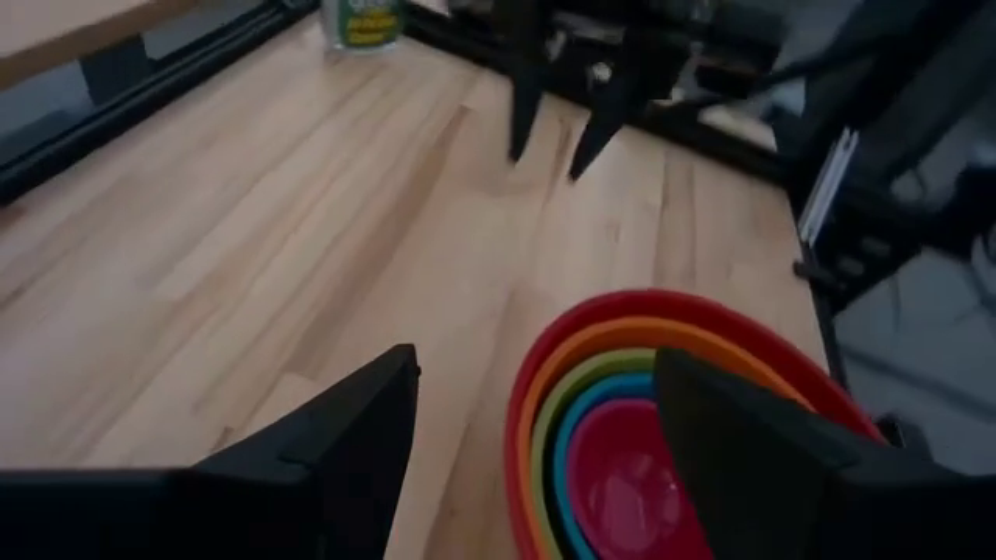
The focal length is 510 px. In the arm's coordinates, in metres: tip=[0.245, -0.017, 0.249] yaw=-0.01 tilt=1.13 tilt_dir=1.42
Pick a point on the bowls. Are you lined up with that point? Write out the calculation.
Bowls: pixel (624, 451)
Where the gripper would land if lowered straight down: below the picture
Gap right in the picture ≈ 0.138 m
Gap up in the picture ≈ 0.095 m
Picture right, in the arm's axes = (cos(yaw), sin(yaw)) = (cos(-0.01), sin(-0.01)) = (1.000, -0.010)
Picture up, in the arm's axes = (-sin(yaw), cos(yaw)) = (0.010, 1.000)
Move = gap right × picture right + gap up × picture up = 0.138 × (1.000, -0.010) + 0.095 × (0.010, 1.000) = (0.139, 0.094) m
New position = tip + move = (0.245, -0.017) + (0.139, 0.094) = (0.384, 0.077) m
Length of the move = √(0.139² + 0.094²) = 0.168 m
Lined up (within 0.02 m)? 0.168 ≥ 0.02, so no
